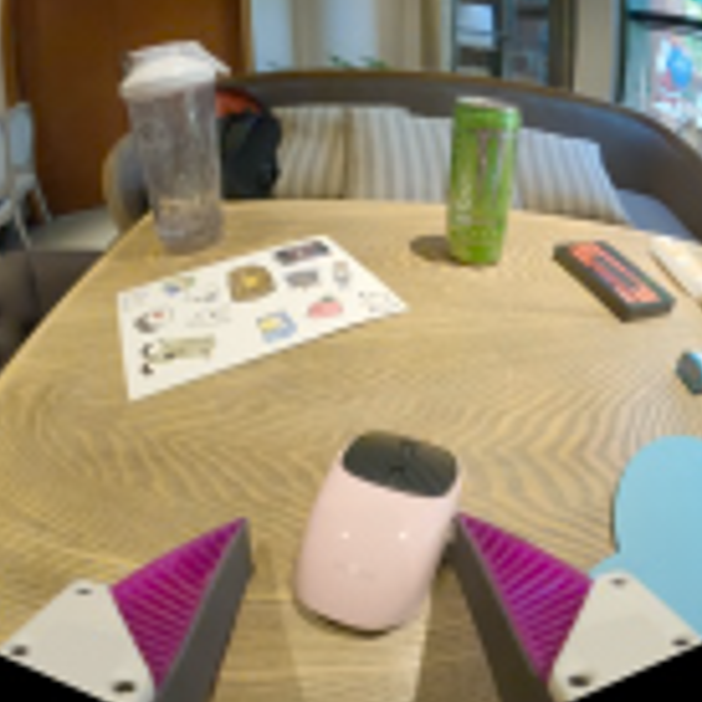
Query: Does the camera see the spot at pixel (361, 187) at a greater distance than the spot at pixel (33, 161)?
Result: nope
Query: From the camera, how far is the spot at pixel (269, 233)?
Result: 0.47 m
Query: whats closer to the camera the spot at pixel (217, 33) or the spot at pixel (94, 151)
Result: the spot at pixel (217, 33)
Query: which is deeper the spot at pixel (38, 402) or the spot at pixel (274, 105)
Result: the spot at pixel (274, 105)
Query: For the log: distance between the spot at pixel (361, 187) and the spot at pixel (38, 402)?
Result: 0.93 m
